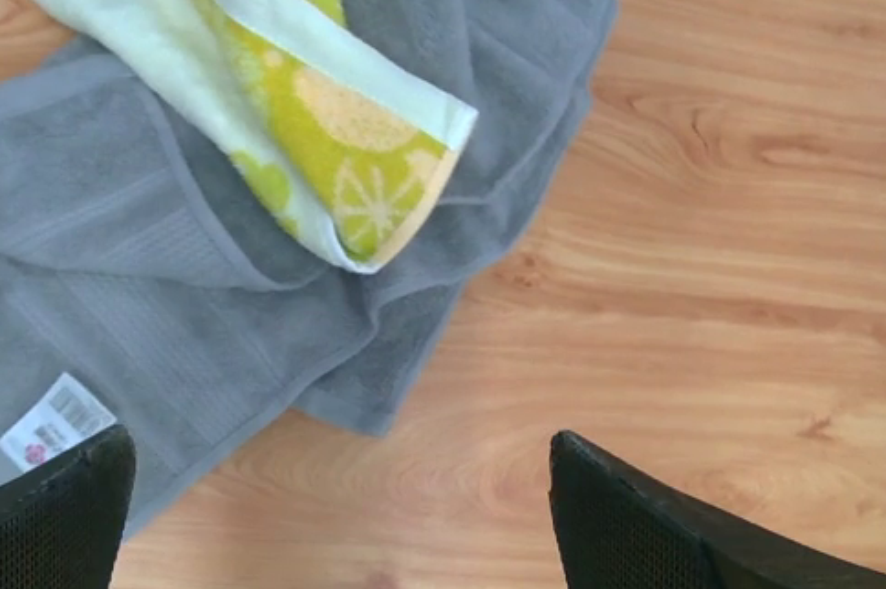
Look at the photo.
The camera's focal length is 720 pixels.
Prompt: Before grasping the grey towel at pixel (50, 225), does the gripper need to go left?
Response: yes

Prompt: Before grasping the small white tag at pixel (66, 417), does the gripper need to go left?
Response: yes

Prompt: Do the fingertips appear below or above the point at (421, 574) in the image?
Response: above

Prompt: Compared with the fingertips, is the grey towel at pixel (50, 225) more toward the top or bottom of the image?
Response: top

